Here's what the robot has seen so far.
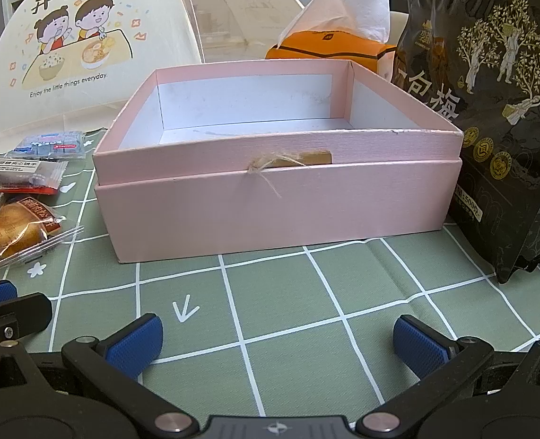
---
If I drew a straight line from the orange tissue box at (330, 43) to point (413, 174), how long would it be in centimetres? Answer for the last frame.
Around 24.4 centimetres.
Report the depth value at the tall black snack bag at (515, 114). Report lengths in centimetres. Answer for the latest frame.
Around 16.0 centimetres.
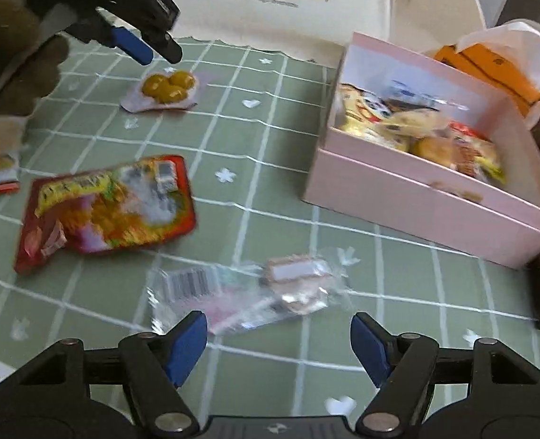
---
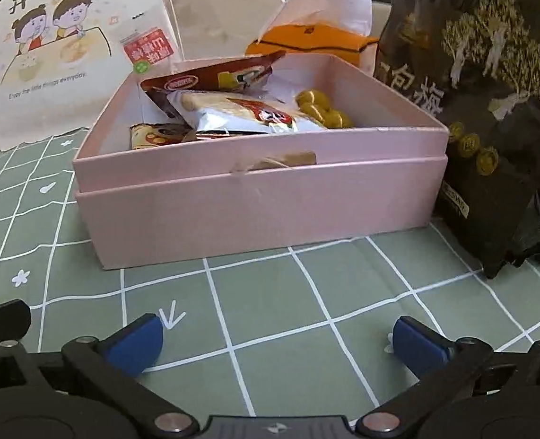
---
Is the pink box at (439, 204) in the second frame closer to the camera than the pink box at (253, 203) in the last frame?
No.
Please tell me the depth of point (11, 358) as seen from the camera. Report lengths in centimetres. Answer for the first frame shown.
Around 6.5 centimetres.
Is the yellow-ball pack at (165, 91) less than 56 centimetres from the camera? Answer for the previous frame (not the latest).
Yes.
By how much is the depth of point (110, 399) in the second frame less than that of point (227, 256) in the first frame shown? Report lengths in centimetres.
4.4 centimetres.
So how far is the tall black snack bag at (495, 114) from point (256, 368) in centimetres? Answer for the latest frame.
Around 18.5 centimetres.
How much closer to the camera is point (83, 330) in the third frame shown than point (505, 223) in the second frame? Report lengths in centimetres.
6.8 centimetres.
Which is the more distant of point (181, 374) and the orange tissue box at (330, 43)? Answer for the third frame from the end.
The orange tissue box at (330, 43).
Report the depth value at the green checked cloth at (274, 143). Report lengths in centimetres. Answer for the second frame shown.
Around 29.7 centimetres.
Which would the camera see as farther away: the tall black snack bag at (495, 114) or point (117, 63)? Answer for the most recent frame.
Point (117, 63).
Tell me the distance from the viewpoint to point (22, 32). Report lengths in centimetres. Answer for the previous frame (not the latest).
Around 14.3 centimetres.
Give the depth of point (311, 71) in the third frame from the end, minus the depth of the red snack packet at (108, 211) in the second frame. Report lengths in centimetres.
12.2 centimetres.
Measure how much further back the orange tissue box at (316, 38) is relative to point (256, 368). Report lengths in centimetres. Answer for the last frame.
Around 21.1 centimetres.
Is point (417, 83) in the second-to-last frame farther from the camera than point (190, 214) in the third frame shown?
Yes.
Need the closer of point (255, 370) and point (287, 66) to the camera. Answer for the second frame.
Point (255, 370).
